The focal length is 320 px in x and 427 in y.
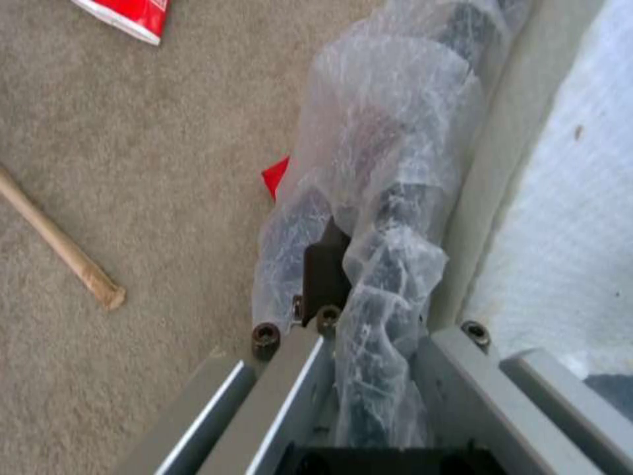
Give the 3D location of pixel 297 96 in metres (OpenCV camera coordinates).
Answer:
(-0.024, -0.141, 0.426)

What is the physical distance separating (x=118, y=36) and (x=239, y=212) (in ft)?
0.82

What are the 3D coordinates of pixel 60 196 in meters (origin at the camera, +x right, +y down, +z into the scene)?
(-0.296, -0.037, 0.370)

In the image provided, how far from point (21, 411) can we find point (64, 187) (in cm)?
18.3

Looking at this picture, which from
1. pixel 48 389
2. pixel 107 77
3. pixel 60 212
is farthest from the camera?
pixel 107 77

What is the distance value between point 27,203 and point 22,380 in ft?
0.47

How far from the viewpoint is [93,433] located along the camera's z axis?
324 millimetres

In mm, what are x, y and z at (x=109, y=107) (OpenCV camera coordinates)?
(-257, -124, 398)

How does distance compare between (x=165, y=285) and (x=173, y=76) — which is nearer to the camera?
(x=165, y=285)

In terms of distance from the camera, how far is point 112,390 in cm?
33.4

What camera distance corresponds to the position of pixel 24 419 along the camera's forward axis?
321mm

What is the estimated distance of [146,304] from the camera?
1.161 feet

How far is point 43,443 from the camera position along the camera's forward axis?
0.32 m

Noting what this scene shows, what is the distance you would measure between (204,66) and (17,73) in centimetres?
22.9

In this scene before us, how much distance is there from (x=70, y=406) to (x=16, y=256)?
0.14 metres

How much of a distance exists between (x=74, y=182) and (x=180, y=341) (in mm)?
192

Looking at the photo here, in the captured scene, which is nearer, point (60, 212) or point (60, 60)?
point (60, 212)

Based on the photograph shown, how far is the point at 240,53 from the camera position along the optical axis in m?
0.43

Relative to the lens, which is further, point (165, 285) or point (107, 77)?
point (107, 77)

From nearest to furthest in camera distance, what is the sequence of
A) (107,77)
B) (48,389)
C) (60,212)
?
(48,389)
(60,212)
(107,77)

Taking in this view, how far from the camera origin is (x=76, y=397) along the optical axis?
1.081ft

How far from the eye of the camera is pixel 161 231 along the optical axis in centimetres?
37.2

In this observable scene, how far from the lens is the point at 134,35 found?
0.41 m
